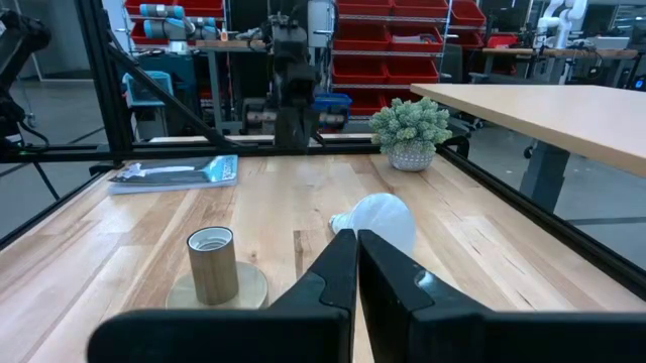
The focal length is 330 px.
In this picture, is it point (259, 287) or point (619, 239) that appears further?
point (619, 239)

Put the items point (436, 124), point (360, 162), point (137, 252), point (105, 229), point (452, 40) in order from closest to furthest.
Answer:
point (137, 252)
point (105, 229)
point (436, 124)
point (360, 162)
point (452, 40)

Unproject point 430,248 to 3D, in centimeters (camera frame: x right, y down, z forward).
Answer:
(13.7, 8.3, 41.9)

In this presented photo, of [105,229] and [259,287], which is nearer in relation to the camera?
[259,287]

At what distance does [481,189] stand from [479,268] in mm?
254

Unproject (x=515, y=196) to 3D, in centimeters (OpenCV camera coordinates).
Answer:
(31.7, 1.9, 53.9)

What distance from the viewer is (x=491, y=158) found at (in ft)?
9.478

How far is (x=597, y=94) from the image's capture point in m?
1.017

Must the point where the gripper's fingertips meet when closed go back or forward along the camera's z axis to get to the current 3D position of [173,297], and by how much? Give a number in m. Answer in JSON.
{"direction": "forward", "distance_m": 0.207}

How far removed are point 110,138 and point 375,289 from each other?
0.763 metres

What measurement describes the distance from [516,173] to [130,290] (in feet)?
9.241

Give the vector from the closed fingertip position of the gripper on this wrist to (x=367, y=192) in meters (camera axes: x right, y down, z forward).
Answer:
(0.066, -0.005, 0.465)

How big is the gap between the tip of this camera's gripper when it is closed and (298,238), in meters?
0.334

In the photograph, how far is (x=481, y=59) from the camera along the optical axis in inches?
125.65

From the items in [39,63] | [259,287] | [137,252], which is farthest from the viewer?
[39,63]

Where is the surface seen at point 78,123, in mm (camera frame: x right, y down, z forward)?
(-2552, -633, 3354)

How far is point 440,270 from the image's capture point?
37.9 centimetres

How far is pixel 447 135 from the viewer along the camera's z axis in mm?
619

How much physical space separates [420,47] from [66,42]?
454.6 centimetres

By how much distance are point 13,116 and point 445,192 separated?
34.03 inches

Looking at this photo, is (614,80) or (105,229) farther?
(614,80)

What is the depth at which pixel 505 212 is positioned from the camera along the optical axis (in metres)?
0.513

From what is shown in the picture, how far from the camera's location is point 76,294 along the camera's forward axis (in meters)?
0.330

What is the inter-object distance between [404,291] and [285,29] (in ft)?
1.829

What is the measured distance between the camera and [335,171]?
65.7 cm

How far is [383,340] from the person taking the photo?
74 millimetres

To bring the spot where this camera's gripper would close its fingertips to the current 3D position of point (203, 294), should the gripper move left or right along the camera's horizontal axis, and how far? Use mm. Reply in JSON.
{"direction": "left", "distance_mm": 119}
